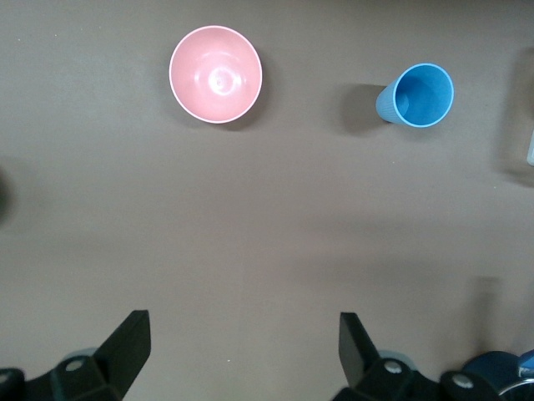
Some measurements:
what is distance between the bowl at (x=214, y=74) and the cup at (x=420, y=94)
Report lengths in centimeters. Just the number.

32.1

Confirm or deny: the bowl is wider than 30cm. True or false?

false

